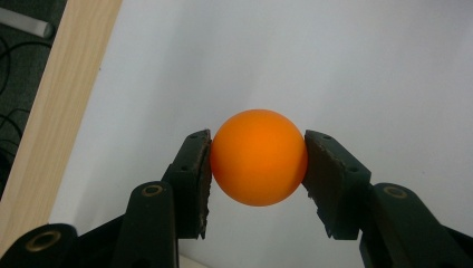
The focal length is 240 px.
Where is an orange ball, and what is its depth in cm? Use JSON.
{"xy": [258, 152], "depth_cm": 7.8}
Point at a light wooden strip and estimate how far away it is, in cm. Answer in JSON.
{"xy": [89, 16], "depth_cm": 32.4}
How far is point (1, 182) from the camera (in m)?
1.084
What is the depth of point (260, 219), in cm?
26.1
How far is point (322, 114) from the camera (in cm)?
25.3
